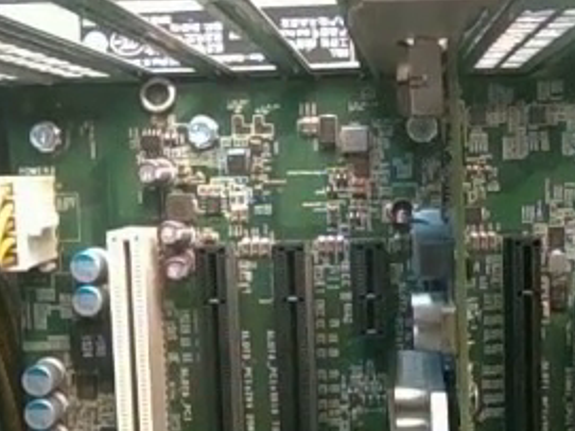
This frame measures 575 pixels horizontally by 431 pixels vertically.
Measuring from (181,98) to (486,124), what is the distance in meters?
0.081

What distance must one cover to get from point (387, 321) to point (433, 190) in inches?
1.47

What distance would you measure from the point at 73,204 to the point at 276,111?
60 mm

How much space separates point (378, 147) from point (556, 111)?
49 mm

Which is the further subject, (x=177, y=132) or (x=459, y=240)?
(x=177, y=132)

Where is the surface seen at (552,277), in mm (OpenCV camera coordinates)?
(71, 17, 218)

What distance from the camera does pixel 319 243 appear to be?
0.226 meters

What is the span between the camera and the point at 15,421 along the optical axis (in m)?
0.235

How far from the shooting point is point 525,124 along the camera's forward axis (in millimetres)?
217

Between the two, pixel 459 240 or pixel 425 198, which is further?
pixel 425 198

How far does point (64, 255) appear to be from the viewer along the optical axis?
0.770ft

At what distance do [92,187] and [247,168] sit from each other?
0.042 m

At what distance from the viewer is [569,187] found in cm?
21.6

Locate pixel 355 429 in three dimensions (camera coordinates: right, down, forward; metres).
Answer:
(0.019, 0.059, 0.228)

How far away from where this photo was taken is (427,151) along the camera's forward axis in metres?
0.221

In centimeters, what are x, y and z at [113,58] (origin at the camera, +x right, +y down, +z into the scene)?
(-3.8, -3.5, 19.3)

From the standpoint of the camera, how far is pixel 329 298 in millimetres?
227

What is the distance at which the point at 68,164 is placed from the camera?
0.234 meters

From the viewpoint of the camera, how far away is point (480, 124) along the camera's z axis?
219 millimetres

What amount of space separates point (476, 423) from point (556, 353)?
2.9cm
